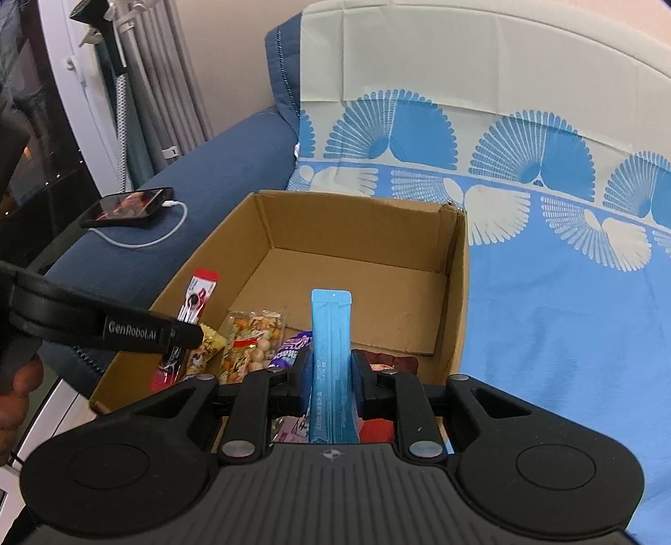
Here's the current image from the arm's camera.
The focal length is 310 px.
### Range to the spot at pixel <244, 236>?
About 42.4 centimeters

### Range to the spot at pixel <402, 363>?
About 31.7 centimeters

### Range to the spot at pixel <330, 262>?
About 45.3 centimeters

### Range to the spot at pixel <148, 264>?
About 35.3 centimeters

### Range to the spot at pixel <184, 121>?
About 87.1 centimeters

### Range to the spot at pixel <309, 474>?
About 4.9 centimeters

